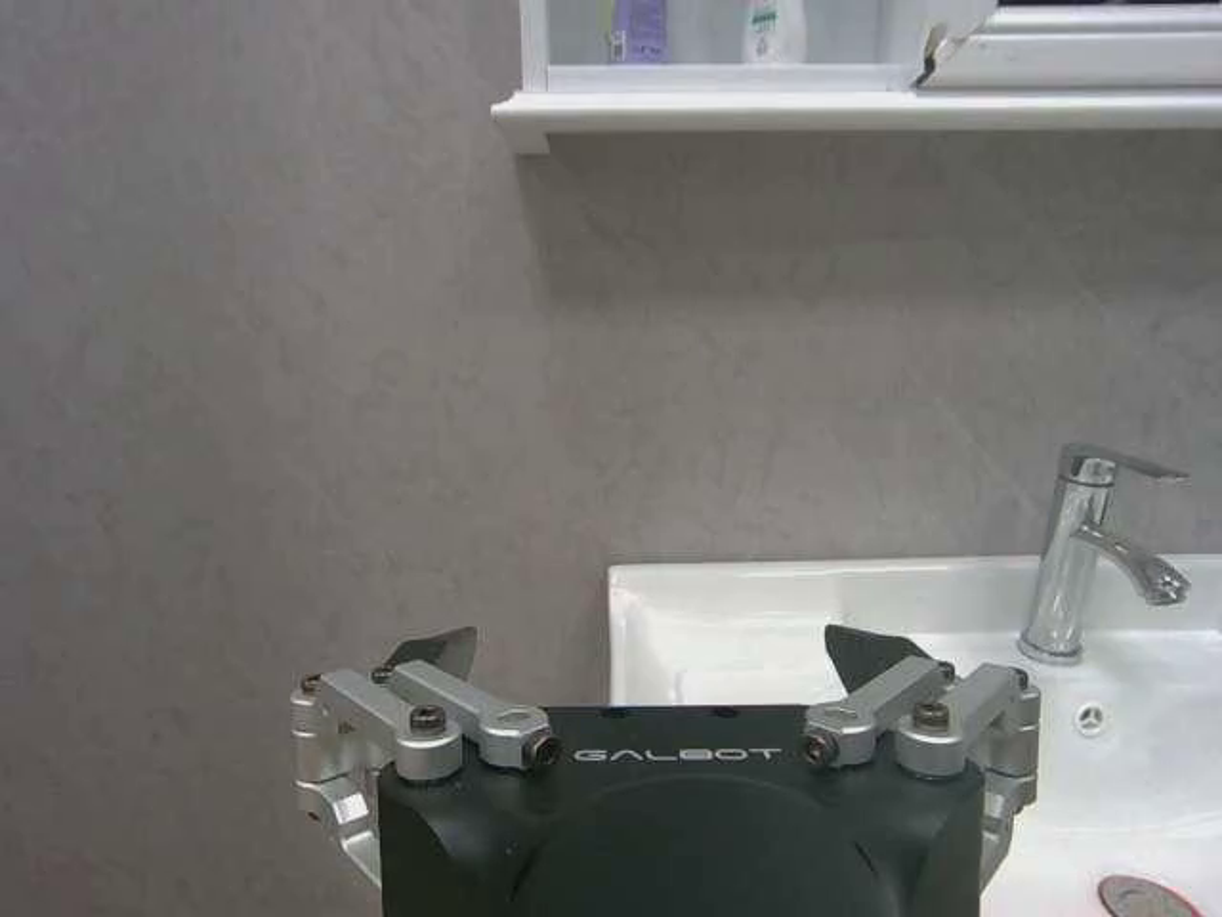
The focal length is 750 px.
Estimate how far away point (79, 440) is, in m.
0.68
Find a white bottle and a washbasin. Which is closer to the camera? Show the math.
White bottle: at (774, 37), depth ≈ 54.6 cm
Washbasin: at (701, 631), depth ≈ 67.6 cm
Comparison: 54.6 < 67.6
Answer: white bottle
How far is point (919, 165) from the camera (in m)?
0.64
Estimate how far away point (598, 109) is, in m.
0.51
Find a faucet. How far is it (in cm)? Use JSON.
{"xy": [1079, 535], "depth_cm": 62.0}
